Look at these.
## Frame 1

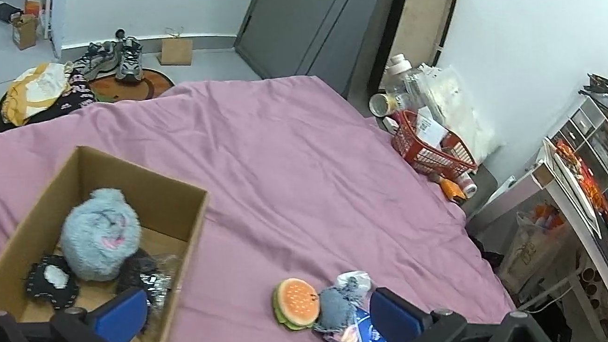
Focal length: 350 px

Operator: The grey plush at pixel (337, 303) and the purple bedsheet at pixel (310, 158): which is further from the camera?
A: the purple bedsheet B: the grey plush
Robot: A
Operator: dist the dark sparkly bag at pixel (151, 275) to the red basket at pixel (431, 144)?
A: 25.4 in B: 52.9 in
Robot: A
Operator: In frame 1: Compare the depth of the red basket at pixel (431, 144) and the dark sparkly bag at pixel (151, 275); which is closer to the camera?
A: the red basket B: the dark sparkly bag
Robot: B
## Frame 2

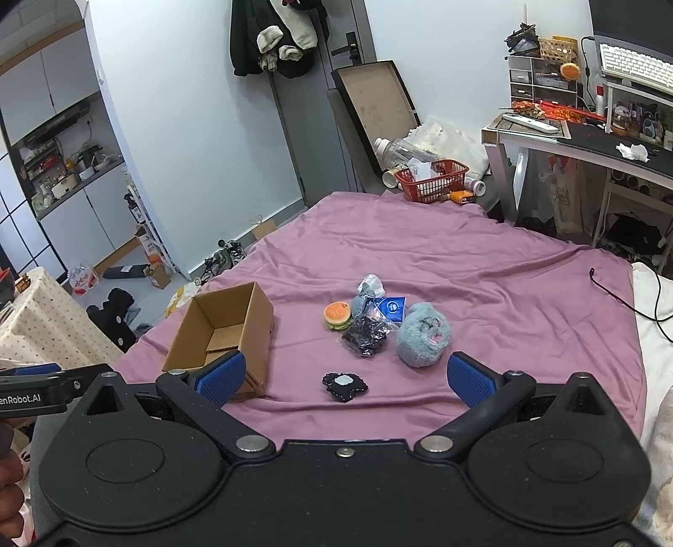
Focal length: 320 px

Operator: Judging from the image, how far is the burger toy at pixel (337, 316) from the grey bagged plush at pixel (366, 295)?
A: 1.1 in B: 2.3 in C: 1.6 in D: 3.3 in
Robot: B
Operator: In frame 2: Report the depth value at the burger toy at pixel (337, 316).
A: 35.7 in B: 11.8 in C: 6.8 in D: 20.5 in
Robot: D
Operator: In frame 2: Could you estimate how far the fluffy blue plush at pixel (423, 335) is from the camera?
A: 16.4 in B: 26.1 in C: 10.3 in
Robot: A
